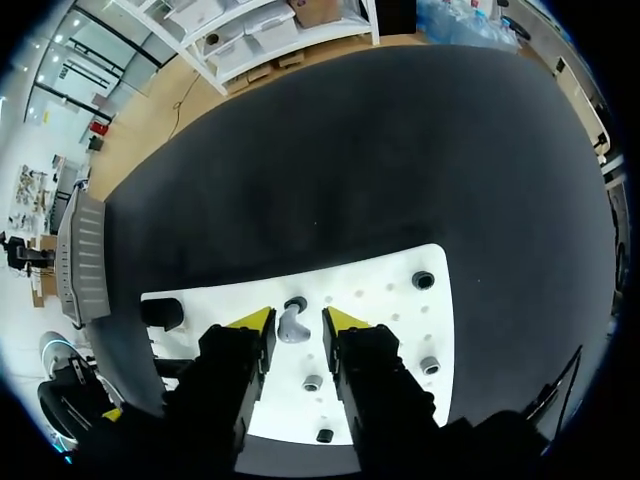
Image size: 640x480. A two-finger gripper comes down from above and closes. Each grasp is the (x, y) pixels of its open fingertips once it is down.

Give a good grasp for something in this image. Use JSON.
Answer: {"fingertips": [[162, 286], [170, 335]]}

